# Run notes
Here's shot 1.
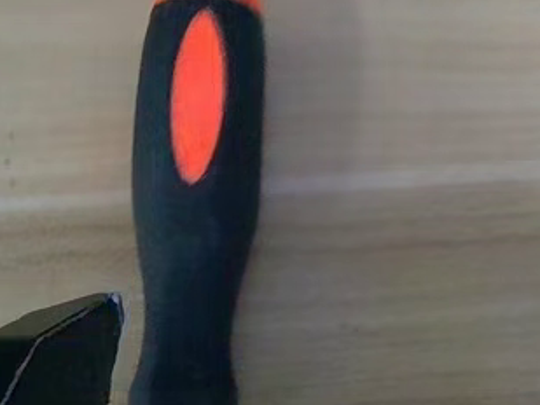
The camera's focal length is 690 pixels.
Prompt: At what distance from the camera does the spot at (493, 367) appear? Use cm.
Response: 12.4

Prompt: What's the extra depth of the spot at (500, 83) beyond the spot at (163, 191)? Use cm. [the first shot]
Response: 2.7

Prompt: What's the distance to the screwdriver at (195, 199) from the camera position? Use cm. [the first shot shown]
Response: 12.1

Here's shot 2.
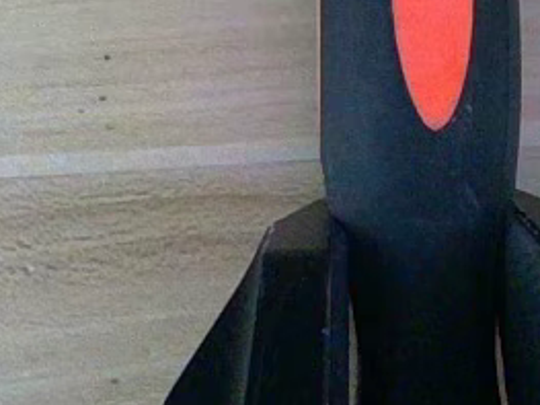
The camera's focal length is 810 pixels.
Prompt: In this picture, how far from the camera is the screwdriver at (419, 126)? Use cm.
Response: 8.7

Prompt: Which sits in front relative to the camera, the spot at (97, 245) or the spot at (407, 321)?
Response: spot at (407, 321)

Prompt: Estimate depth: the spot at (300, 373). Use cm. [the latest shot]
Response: 6.8

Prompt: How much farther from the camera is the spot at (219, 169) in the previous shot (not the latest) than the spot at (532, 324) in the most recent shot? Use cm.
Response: 4.4

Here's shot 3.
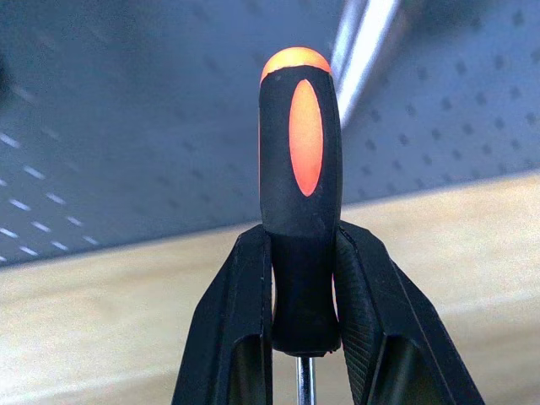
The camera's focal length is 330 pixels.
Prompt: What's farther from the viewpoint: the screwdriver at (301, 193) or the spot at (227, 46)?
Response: spot at (227, 46)

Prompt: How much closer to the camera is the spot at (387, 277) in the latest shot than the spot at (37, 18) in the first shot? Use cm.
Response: 8.0

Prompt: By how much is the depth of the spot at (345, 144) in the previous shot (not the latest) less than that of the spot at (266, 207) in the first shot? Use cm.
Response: 4.7

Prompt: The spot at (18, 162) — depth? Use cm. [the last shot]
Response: 22.6

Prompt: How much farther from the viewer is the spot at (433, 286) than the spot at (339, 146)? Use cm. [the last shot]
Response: 13.4

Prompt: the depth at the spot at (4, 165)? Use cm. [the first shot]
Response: 13.7

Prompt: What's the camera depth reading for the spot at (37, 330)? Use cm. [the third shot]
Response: 23.3

